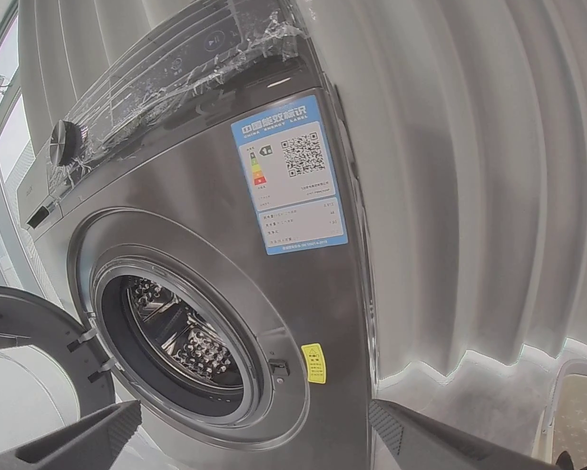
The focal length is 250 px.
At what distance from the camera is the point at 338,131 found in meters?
0.175

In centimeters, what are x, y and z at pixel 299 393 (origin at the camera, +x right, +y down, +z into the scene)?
(1.2, 18.1, 25.0)

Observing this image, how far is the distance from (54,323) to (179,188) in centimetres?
37.4

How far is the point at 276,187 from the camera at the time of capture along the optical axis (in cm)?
18.8

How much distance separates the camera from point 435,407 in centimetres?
54.9

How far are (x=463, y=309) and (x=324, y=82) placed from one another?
673 mm

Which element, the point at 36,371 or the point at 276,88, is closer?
the point at 276,88

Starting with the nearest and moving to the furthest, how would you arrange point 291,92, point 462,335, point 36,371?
point 291,92 < point 36,371 < point 462,335

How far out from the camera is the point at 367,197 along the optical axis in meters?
0.557

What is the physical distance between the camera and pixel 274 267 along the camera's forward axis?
20.9 cm

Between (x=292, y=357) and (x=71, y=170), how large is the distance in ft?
1.131

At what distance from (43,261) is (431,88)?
879 mm

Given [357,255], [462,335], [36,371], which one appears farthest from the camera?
[462,335]

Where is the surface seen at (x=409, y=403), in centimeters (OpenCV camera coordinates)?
(35.6, 46.6, 58.5)

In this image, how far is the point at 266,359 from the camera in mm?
254

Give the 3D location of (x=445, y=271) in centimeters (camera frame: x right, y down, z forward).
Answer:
(39.2, 8.1, 58.8)

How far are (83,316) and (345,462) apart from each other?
0.533 m

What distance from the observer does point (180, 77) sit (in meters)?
0.171

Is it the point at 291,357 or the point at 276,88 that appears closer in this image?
the point at 276,88

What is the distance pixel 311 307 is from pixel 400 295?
0.519 metres

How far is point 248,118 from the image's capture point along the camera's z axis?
0.583 ft

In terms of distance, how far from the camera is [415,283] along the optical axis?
0.656 m

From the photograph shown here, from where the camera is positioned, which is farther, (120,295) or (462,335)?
(462,335)
